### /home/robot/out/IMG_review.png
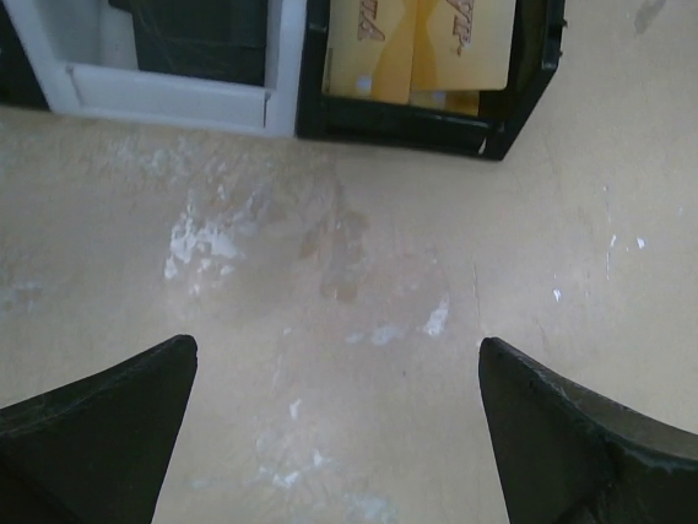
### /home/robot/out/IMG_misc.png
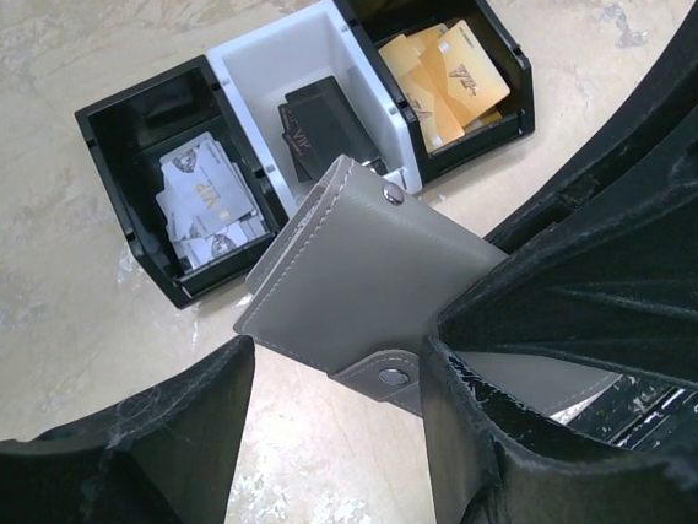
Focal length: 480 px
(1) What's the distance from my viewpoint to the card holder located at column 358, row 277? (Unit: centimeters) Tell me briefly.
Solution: Around 13.1 cm.
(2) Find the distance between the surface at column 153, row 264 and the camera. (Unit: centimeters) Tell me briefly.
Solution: Somewhere near 38.4 cm.
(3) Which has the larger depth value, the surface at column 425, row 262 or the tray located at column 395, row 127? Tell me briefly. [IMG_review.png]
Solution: The surface at column 425, row 262 is farther.
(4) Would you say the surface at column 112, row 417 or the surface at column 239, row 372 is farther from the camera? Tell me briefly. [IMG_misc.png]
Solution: That's the surface at column 239, row 372.
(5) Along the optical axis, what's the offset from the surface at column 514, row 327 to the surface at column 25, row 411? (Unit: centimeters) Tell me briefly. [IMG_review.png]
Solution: My estimate is -23.6 cm.
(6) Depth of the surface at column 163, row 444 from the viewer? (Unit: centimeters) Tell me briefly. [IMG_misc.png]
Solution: I'd estimate 7.9 cm.
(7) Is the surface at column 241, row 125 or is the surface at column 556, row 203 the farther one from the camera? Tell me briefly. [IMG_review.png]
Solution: My answer is the surface at column 556, row 203.
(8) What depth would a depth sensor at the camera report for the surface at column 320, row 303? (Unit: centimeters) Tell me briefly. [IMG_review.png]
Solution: Approximately 30.1 cm.
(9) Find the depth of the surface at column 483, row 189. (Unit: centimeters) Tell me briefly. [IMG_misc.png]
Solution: Close to 46.1 cm.
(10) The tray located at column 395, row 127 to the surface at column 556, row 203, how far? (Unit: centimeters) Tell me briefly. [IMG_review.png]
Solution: That's roughly 13.3 cm.
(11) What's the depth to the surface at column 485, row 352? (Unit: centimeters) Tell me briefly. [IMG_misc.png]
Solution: Roughly 14.0 cm.
